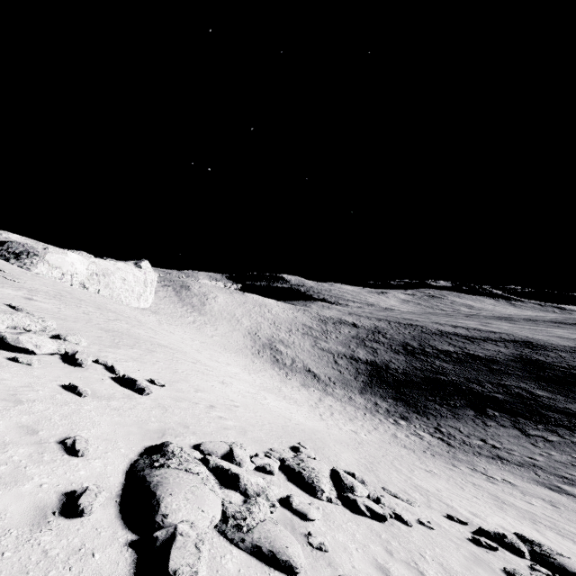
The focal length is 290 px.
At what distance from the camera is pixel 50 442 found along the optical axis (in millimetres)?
5586

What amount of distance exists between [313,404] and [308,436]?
1786 cm

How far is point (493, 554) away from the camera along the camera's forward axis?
8.79 m

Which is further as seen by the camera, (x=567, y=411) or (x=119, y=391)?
(x=567, y=411)

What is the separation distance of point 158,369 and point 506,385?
53.3 metres

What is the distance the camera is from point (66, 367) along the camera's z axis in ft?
31.4

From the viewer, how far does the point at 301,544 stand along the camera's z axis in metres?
5.68

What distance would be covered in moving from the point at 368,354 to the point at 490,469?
39077mm

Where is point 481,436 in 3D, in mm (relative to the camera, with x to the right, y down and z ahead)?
(21178, 16241, 31594)

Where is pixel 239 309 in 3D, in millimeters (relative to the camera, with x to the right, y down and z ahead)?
(-11902, 5228, 71188)

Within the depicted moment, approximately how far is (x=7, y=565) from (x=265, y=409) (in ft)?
50.9

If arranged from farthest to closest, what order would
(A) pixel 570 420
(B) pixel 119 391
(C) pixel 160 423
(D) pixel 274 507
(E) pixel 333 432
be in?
1. (A) pixel 570 420
2. (E) pixel 333 432
3. (B) pixel 119 391
4. (C) pixel 160 423
5. (D) pixel 274 507

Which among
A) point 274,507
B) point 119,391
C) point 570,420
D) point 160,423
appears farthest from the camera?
point 570,420

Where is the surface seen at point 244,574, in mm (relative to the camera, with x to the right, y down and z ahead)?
(-658, 4320, 4340)

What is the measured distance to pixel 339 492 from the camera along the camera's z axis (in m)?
9.15

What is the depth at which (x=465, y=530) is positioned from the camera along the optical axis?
33.4 ft

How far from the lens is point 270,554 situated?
483 cm

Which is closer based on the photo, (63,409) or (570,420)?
(63,409)

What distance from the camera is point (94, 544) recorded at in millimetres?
3855

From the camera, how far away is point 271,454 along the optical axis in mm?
10156

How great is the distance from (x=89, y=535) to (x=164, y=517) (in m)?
0.98

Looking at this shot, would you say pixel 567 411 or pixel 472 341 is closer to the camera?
pixel 567 411

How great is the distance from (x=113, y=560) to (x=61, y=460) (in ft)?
7.89
